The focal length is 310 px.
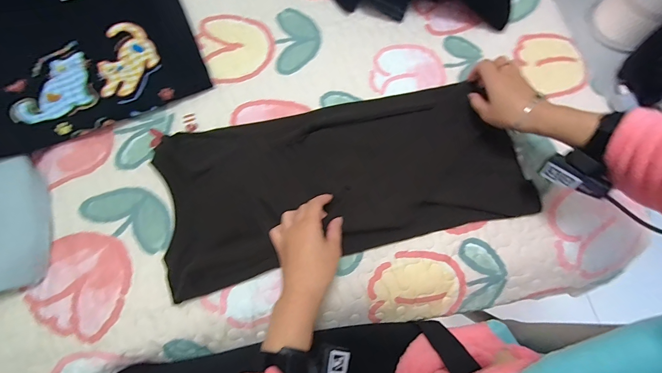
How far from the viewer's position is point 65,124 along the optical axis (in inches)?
17.76

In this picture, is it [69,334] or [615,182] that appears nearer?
[615,182]

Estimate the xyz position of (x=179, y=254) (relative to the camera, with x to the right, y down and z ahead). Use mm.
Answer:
(-204, 92, 421)

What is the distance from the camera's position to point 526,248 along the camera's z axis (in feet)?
1.444

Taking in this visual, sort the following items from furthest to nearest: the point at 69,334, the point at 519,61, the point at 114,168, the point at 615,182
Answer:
the point at 519,61, the point at 114,168, the point at 69,334, the point at 615,182

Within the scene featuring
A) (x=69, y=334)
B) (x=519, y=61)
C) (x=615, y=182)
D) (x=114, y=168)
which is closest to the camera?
(x=615, y=182)

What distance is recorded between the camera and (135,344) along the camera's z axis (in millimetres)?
401

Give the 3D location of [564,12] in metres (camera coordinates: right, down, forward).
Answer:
(1.053, -0.782, 1.412)

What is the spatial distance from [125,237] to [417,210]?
41.1 cm

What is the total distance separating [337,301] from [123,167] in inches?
14.61

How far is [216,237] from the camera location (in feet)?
1.399

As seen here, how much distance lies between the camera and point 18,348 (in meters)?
0.387

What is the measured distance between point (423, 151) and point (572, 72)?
29.6 centimetres

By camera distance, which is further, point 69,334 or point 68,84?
point 68,84

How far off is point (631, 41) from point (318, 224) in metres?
1.453

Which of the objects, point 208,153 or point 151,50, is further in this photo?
point 151,50

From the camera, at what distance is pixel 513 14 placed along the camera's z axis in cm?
53.1

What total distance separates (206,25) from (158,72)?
0.127 meters

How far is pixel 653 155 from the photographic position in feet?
1.003

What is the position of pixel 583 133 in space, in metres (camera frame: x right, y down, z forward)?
(0.281, -0.059, 0.349)

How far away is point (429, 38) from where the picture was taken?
1.749ft

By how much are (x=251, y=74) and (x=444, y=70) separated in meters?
0.322

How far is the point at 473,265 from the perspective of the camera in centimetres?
43.4
